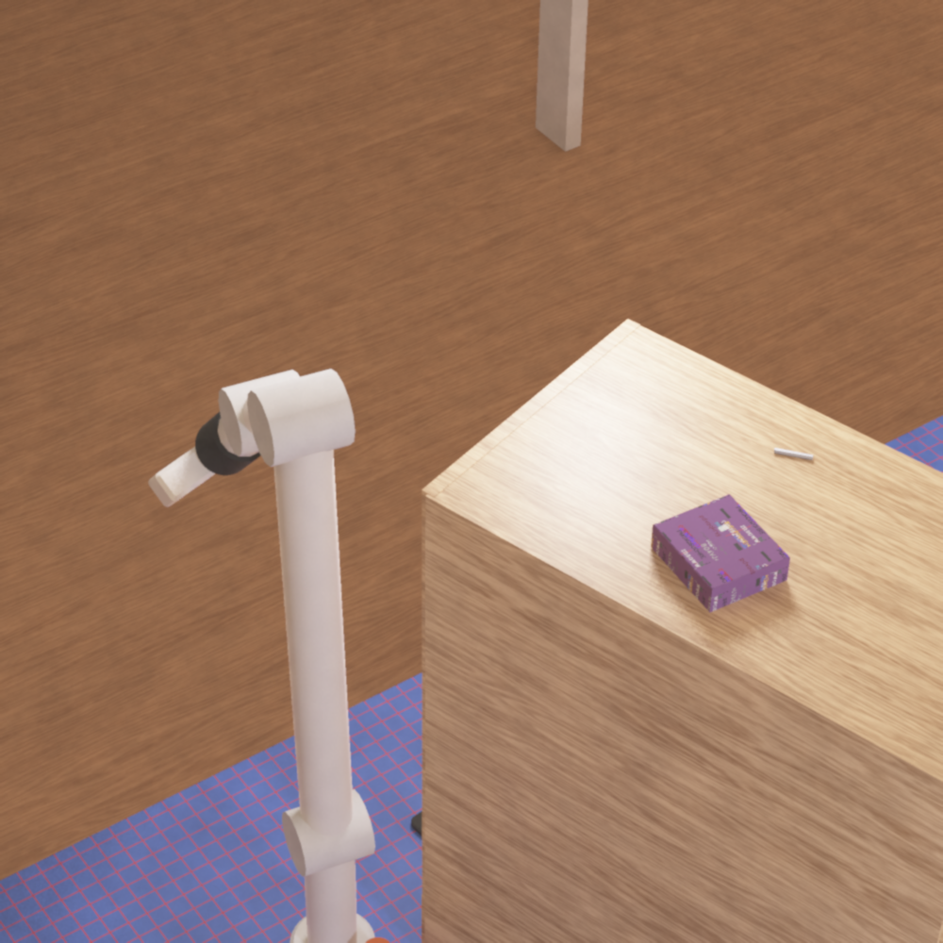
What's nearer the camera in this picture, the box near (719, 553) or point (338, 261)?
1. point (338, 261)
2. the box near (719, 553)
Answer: 2
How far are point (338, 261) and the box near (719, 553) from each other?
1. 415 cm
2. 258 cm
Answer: 2
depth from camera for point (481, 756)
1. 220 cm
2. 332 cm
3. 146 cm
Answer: 1
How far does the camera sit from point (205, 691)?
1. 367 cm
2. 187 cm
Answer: 1
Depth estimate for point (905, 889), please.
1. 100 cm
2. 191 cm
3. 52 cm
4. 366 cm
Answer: 2
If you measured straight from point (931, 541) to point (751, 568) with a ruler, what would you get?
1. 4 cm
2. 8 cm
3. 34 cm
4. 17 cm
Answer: 4
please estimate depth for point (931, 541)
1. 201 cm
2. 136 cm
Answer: 1
